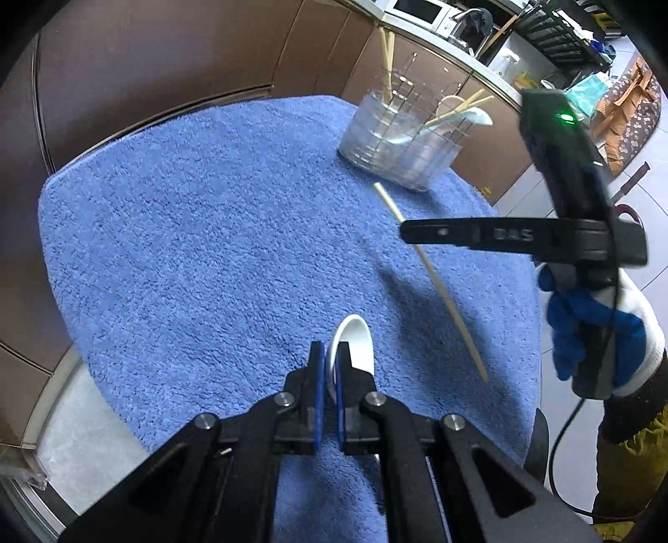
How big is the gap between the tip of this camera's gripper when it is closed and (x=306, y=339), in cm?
4.0

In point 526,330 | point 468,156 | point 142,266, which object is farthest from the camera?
point 468,156

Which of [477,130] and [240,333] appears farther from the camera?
[477,130]

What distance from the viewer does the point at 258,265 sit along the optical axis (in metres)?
0.183

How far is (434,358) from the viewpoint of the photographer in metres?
0.199

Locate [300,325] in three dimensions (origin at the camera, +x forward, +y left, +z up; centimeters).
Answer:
(17.1, 2.0, -3.0)

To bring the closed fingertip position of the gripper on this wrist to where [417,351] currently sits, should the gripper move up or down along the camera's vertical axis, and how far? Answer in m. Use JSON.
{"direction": "down", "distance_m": 0.023}

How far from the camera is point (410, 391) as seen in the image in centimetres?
17.5

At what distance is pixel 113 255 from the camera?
0.452ft

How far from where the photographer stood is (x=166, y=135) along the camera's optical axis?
0.726ft

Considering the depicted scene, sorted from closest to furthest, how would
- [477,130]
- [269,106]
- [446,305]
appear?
[446,305]
[269,106]
[477,130]

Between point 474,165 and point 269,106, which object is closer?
point 269,106

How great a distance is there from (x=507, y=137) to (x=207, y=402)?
1.304 meters

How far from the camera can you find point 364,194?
0.933 feet

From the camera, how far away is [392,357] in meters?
0.184

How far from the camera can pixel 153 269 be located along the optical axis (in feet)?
0.485

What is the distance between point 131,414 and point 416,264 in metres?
0.270

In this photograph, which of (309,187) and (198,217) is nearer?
(198,217)

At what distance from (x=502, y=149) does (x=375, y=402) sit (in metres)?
1.264

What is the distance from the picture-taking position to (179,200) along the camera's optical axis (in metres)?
0.185

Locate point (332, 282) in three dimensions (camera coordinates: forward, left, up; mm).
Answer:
(200, -2, -1)

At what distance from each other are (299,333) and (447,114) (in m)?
0.300

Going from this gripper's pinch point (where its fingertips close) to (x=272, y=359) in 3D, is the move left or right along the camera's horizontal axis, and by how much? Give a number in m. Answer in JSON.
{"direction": "left", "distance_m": 0.035}

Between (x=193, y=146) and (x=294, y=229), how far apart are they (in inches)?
6.34

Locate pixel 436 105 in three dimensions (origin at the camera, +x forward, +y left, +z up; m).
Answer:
(0.245, -0.134, 0.221)

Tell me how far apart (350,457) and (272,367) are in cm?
7.7

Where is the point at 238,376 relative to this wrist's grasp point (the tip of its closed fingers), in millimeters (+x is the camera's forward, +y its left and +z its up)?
(8, 54, -22)
